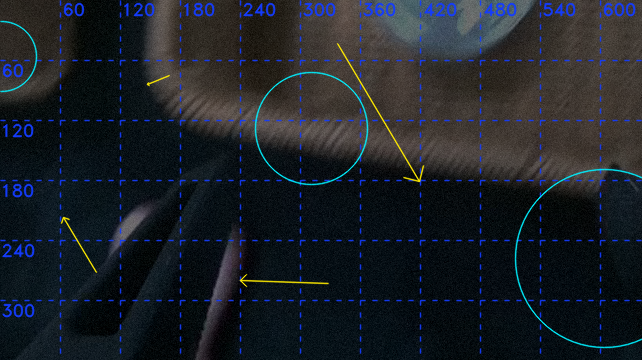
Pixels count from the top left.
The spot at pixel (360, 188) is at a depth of 24.3 cm.
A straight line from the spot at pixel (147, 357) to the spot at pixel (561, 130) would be 19.9 cm long.
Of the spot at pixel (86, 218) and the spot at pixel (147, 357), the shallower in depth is the spot at pixel (147, 357).
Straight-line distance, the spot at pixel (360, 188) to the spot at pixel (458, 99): 6.1 cm.
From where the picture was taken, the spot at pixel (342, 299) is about 24.9 cm away.
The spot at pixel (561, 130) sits 22.0 cm from the camera.
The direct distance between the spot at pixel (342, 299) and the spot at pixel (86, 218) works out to 13.6 cm.
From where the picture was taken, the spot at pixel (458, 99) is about 22.8 cm away.
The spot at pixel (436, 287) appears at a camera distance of 24.0 cm.
